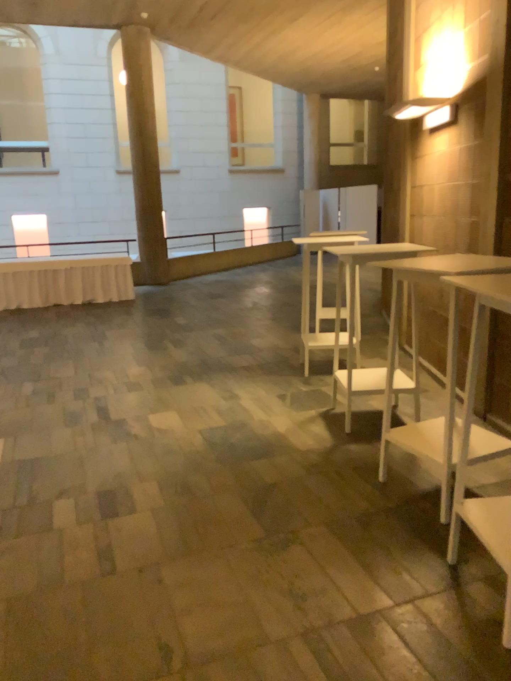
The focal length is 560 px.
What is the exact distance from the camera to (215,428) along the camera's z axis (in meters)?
3.79

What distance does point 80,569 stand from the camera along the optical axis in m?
2.33

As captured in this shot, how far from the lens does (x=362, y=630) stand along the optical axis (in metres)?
1.95

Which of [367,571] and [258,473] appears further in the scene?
[258,473]

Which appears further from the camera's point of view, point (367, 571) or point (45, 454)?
point (45, 454)

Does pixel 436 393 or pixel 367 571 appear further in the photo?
pixel 436 393

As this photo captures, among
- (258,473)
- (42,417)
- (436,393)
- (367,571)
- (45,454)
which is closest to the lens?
(367,571)

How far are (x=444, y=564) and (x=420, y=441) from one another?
67 cm

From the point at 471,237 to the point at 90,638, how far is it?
329 cm

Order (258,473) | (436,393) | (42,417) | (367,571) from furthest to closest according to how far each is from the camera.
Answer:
(42,417) > (436,393) > (258,473) > (367,571)

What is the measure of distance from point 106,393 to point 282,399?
1.44m

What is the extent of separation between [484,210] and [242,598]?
2815 millimetres

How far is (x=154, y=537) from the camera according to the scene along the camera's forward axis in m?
2.54

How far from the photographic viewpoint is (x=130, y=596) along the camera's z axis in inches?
85.0

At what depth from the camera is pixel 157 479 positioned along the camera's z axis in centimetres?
310

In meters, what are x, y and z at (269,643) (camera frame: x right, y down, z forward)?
(0.05, 1.06, 1.90)

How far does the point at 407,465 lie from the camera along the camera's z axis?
2.88m

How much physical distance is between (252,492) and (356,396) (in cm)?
118

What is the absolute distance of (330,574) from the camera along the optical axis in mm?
2242

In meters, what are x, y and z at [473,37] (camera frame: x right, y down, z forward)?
(1.37, -1.84, 3.47)

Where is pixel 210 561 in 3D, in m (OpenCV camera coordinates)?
(-0.19, 0.97, 2.36)

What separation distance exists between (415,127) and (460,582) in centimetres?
402

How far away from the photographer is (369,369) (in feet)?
13.1
